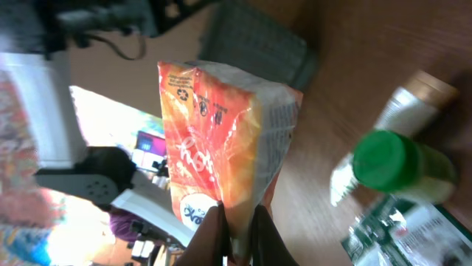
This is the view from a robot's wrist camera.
**Can I get the width of the small jar?
1. 3.3 cm 2. 5.8 cm**
2

**Find the distance between the small jar and the camera.
1. 23.5 cm 2. 33.9 cm**
1

